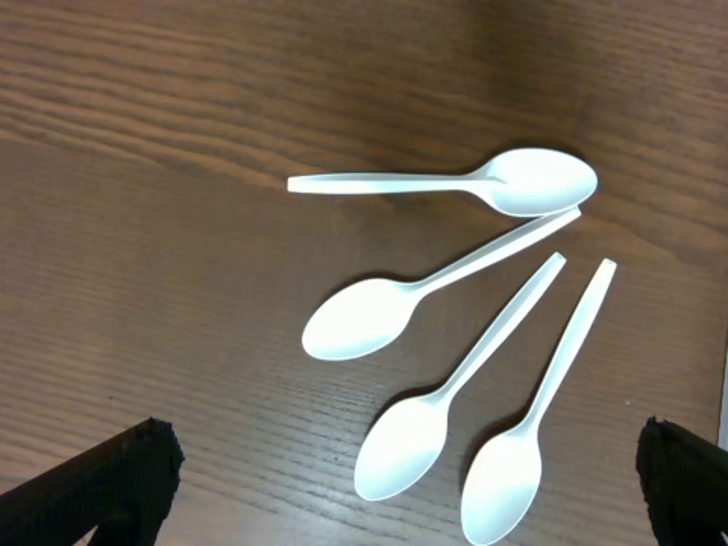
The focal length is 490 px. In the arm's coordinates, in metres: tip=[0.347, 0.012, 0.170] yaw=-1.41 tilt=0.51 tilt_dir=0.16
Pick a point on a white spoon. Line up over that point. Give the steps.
White spoon: pixel (536, 181)
Where the gripper would land: (401, 352)
Error right in the image ≈ 0.074 m
Error up in the image ≈ 0.094 m
Image right, in the arm's axes = (cos(yaw), sin(yaw)) = (cos(-1.41), sin(-1.41)) = (0.160, -0.987)
Image up, in the arm's axes = (-sin(yaw), cos(yaw)) = (0.987, 0.160)
Move = error right · image right + error up · image up = 0.074 · (0.160, -0.987) + 0.094 · (0.987, 0.160) = (0.105, -0.058) m
Goal = tip + move = (0.347, 0.012) + (0.105, -0.058) = (0.452, -0.046) m
Length of the move = √(0.105² + (-0.058)²) = 0.120 m
Lined up already (within 0.02 m)? 0.120 ≥ 0.02, so no
